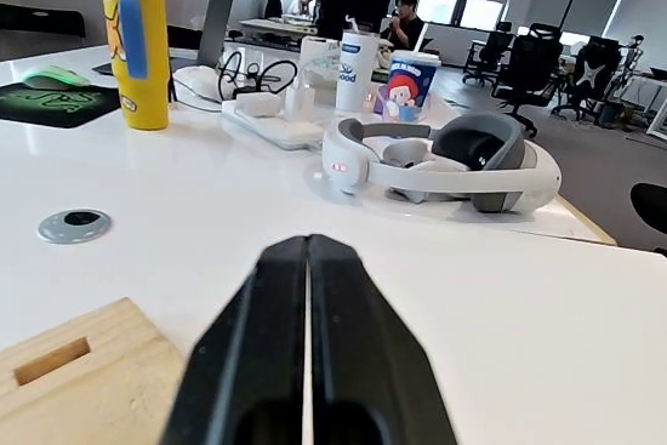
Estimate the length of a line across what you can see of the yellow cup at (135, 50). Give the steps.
True span: about 8.1 cm
Edges: (110, 53), (167, 48)
Span in the image = sqrt((167 - 110)^2 + (53 - 48)^2) = 57 px
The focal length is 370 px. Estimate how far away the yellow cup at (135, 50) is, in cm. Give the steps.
Distance = focal length * true span / span in the image = 370 * 8.1 / 57 = 52.6 cm
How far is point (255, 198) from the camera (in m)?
0.435
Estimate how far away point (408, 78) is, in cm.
67.6
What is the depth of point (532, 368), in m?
0.258
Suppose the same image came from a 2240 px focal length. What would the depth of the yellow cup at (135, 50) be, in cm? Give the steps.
Distance = focal length * true span / span in the image = 2240 * 8.1 / 57 = 318.3 cm
